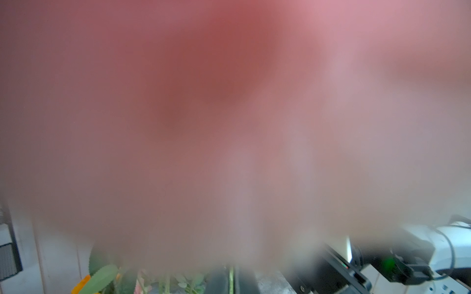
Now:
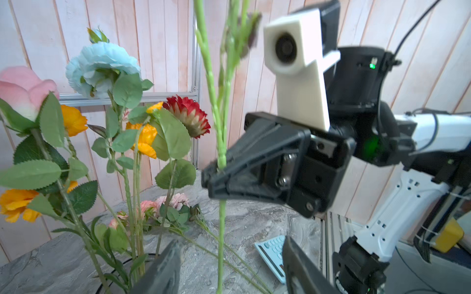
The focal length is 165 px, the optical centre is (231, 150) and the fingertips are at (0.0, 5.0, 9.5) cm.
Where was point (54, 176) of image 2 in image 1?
[112, 276]
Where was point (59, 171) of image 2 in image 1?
[116, 271]
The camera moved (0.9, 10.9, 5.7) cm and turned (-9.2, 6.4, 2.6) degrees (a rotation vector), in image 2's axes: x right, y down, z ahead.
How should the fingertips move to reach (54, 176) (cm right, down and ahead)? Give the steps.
In image 1: (112, 276)
Lens distortion: small, but non-square pixels can throw off triangulation
Depth by eye ≈ 17.1 cm
Right of the camera ≈ -18.5 cm
Down from the camera ≈ 2.5 cm
Offset = (right, down, depth) - fingertips = (-18.5, 2.5, 17.1) - (0.0, 5.0, 9.5) = (-18.5, -2.5, 7.6) cm
If I closed now, would that point be between the fingertips? no
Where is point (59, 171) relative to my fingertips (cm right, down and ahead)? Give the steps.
In image 1: (116, 271)
Lens distortion: small, but non-square pixels can throw off triangulation
Depth by eye ≈ 17.4 cm
Right of the camera = (x - centre x) × depth / focal length = (59 - 231) × 17.4 / 165 = -18.1 cm
Down from the camera = (y - centre y) × depth / focal length = (171 - 150) × 17.4 / 165 = 2.2 cm
Offset = (right, down, depth) - fingertips = (-18.1, 2.2, 17.4) - (0.0, 5.0, 9.5) = (-18.1, -2.8, 7.9) cm
If I closed now, would that point be between the fingertips? no
